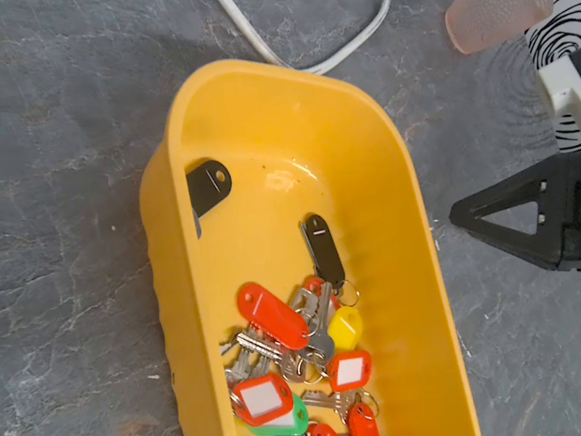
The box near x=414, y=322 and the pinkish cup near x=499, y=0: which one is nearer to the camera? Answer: The box is closer to the camera.
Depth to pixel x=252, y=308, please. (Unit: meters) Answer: The camera is 0.259 m from pixel x=252, y=308.
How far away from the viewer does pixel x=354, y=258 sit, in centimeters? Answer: It's about 32.0 cm away.
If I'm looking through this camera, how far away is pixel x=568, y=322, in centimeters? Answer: About 53.7 cm.
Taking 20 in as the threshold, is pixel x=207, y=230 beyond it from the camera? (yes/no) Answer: no
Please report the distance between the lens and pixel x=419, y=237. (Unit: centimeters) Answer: 28.7 cm.
